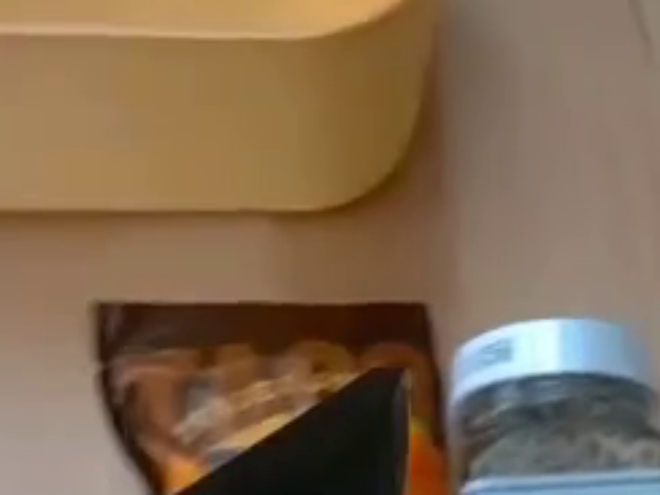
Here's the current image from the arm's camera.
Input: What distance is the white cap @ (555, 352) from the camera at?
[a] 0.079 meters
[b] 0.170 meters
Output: b
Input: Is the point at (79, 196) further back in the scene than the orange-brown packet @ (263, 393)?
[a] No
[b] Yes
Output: b
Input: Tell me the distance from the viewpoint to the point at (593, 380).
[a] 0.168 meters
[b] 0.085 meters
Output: a
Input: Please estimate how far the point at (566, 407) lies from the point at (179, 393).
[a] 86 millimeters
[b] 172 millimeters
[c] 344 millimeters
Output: a
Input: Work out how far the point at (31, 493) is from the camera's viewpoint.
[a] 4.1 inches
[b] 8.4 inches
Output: b
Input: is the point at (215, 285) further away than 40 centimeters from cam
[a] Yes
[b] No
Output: b
